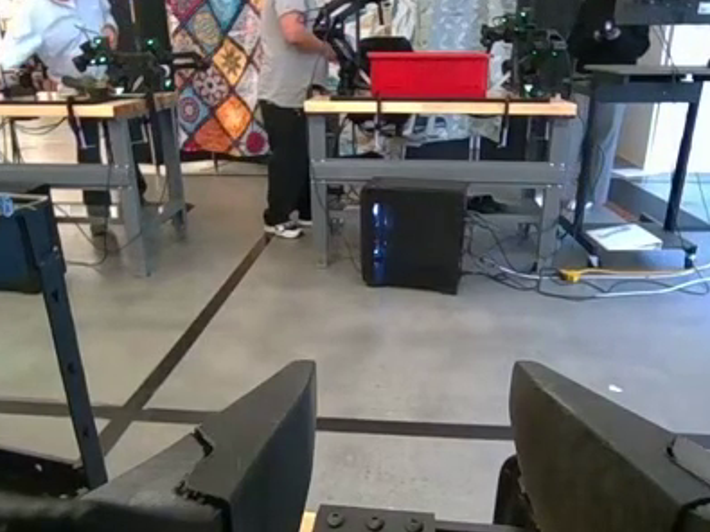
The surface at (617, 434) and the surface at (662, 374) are 7.5 feet apart.
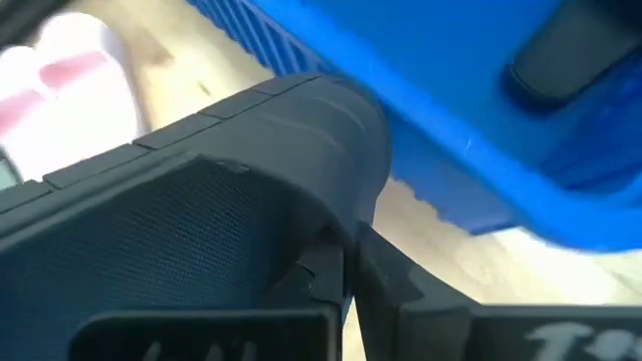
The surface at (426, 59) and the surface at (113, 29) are 1.6 feet apart.
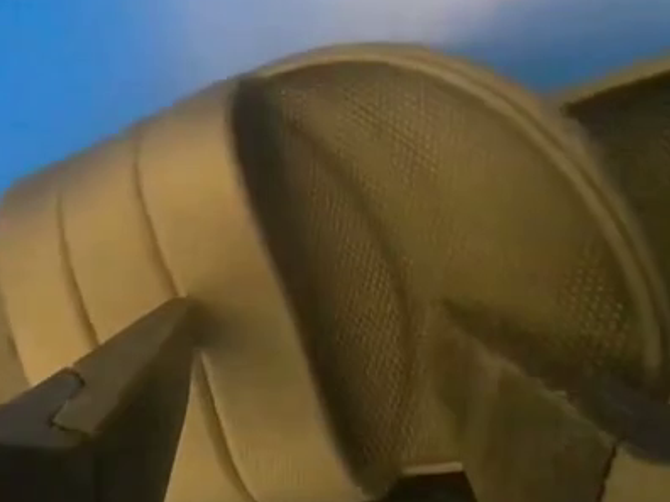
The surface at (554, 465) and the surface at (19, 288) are 0.3 feet apart.
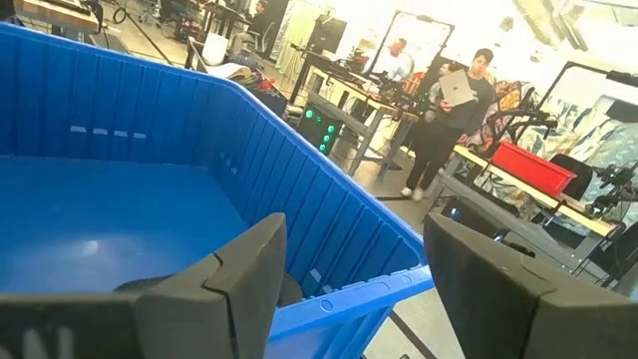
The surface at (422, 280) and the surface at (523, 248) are 10.0 feet apart.
